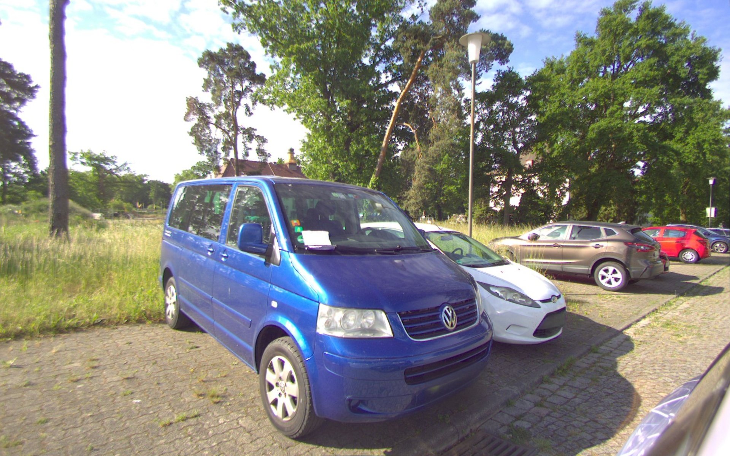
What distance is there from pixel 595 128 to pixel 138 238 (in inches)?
1964

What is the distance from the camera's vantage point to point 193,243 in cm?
427

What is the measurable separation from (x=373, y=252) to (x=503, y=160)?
44.2 m

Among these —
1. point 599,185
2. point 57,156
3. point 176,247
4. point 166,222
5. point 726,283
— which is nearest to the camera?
point 176,247

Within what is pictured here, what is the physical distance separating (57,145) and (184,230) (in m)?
10.4

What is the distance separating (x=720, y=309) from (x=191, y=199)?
9128 mm

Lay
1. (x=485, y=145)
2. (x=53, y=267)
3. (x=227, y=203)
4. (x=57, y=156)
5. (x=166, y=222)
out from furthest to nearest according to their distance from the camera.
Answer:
1. (x=485, y=145)
2. (x=57, y=156)
3. (x=53, y=267)
4. (x=166, y=222)
5. (x=227, y=203)

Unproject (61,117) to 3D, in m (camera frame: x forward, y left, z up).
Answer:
(11.84, 9.35, 3.20)

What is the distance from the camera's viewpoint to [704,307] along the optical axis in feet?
23.4

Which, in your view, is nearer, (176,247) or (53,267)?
(176,247)

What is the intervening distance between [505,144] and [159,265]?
3590 cm

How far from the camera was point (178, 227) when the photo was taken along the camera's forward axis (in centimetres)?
493

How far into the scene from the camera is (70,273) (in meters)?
6.49

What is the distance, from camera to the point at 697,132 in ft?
124

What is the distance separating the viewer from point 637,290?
890cm

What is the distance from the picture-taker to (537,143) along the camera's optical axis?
148 ft

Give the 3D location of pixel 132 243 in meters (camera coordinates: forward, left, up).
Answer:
(6.44, 3.89, -0.32)

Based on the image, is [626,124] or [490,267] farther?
[626,124]

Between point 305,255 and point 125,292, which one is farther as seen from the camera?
point 125,292

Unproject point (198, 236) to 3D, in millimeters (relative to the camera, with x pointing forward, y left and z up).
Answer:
(4311, 1842, -140)

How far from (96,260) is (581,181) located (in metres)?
41.2

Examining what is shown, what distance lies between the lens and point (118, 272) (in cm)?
636

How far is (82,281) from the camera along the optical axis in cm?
654
